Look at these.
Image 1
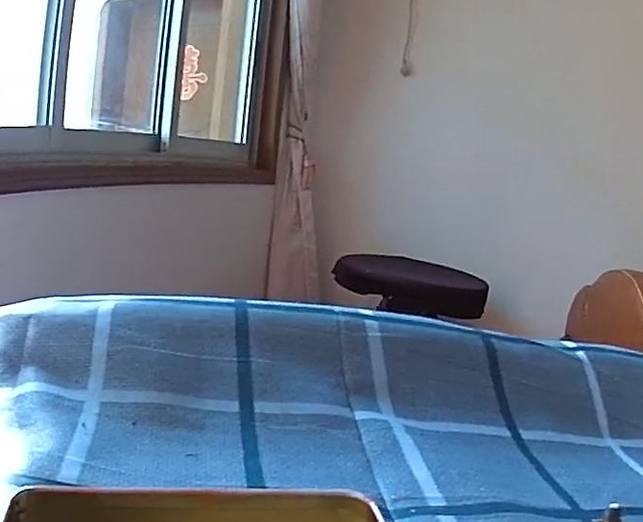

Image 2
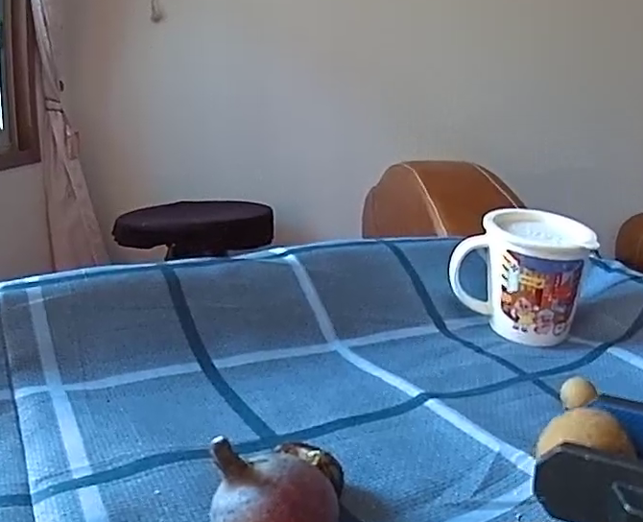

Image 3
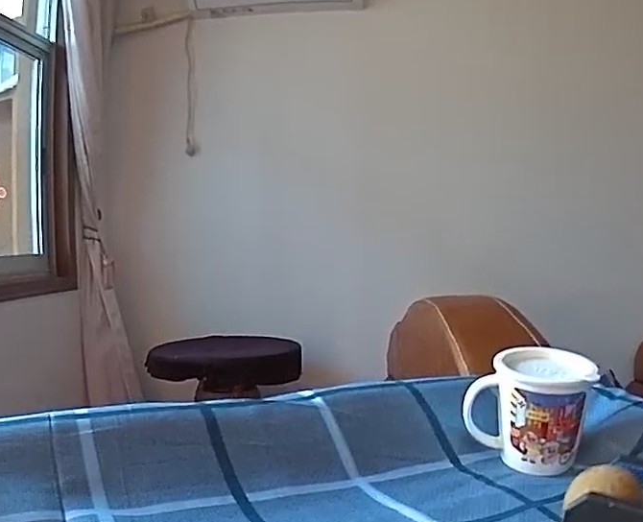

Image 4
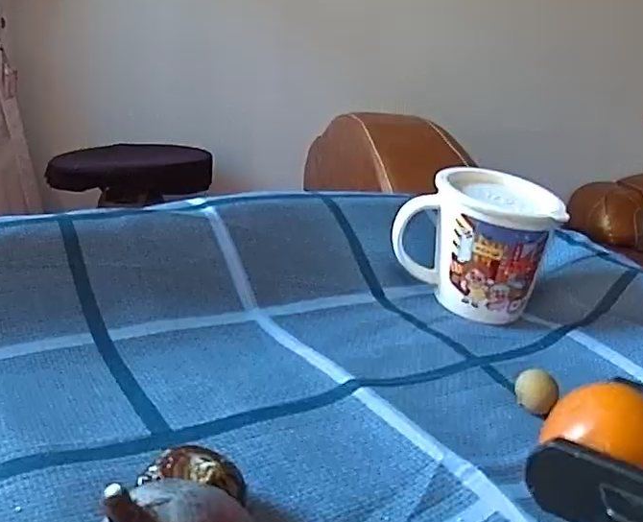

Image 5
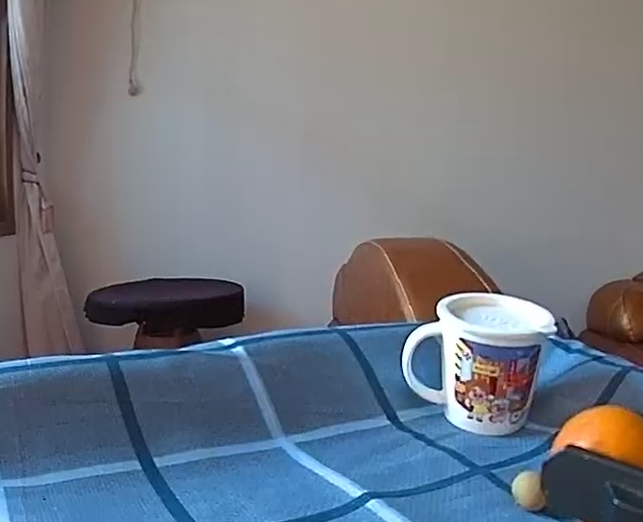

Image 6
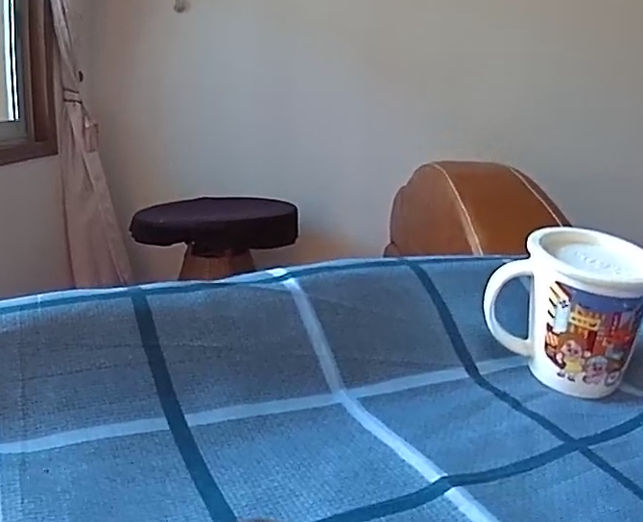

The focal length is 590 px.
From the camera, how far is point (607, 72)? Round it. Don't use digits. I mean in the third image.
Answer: two hundred fifty-six centimetres
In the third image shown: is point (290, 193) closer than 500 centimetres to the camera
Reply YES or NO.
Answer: YES
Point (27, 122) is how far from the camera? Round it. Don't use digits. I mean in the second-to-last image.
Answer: two hundred fifteen centimetres
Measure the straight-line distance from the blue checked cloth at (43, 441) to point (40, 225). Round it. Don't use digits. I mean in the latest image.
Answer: two hundred two centimetres
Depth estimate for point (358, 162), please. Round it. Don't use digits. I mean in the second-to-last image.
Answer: two hundred fifty-four centimetres
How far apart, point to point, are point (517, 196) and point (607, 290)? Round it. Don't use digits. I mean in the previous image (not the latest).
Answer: fifty-nine centimetres
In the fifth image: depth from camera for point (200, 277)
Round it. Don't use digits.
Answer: two hundred fifty-six centimetres
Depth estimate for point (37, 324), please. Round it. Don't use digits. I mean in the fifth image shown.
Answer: two hundred twenty-three centimetres
